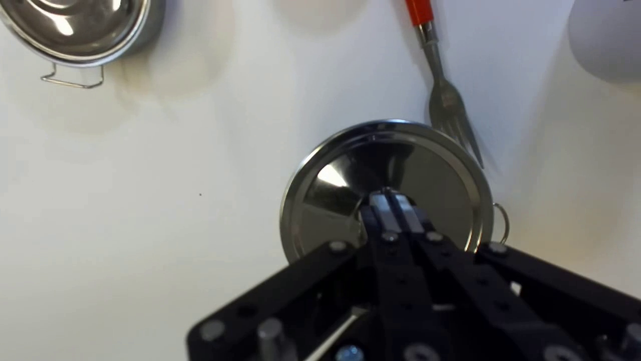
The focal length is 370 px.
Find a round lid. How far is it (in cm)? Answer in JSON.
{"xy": [394, 154], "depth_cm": 17.0}
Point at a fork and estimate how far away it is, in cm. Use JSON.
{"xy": [448, 116], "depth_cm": 25.5}
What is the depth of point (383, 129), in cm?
16.6
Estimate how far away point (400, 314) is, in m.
0.09
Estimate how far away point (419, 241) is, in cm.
12.8
